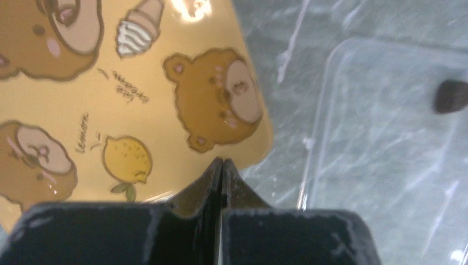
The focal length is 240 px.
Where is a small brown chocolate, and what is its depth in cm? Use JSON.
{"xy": [451, 102], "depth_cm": 22.1}
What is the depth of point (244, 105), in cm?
15.2
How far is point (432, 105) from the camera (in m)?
0.234
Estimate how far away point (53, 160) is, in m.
0.145
